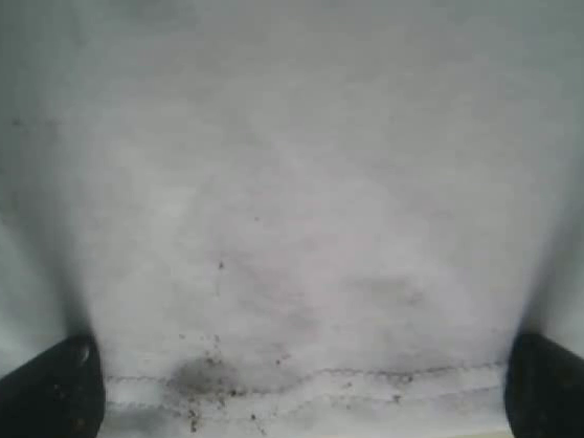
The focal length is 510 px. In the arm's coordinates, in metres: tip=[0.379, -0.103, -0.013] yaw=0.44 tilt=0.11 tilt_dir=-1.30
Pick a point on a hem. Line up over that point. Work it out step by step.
Hem: pixel (305, 379)
Spot straight below the gripper: (309, 374)
Offset right in the picture ≈ -0.001 m
Offset up in the picture ≈ -0.002 m
Picture right, in the arm's axes = (cos(yaw), sin(yaw)) = (cos(0.44), sin(0.44)) = (0.905, 0.426)
Picture up, in the arm's axes = (-sin(yaw), cos(yaw)) = (-0.426, 0.905)
Move = offset right * picture right + offset up * picture up = -0.001 * (0.905, 0.426) + (-0.002) * (-0.426, 0.905) = (0.000, -0.002) m
New position = tip + move = (0.379, -0.103) + (0.000, -0.002) = (0.379, -0.105) m
Length of the move = sqrt(0.000^2 + (-0.002)^2) = 0.002 m
Lined up before moving (within 0.02 m)? 0.002 < 0.02, so yes
